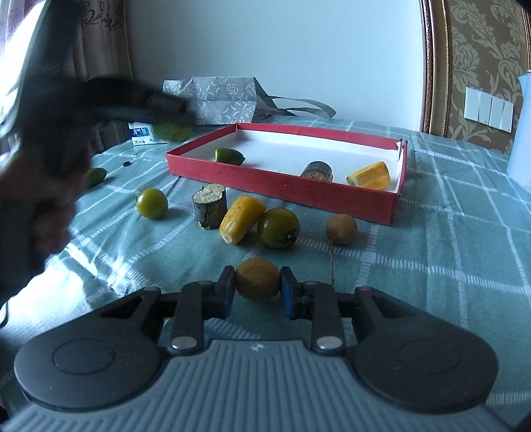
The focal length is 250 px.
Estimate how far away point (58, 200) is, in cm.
11.9
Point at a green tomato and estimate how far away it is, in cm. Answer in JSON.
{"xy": [152, 202], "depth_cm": 25.5}
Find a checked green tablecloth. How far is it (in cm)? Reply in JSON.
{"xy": [448, 253], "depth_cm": 17.4}
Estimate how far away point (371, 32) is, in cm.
53.3
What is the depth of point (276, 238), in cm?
19.4
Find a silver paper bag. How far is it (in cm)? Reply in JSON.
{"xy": [226, 97], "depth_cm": 56.3}
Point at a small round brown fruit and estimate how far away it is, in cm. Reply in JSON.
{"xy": [257, 279], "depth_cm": 12.6}
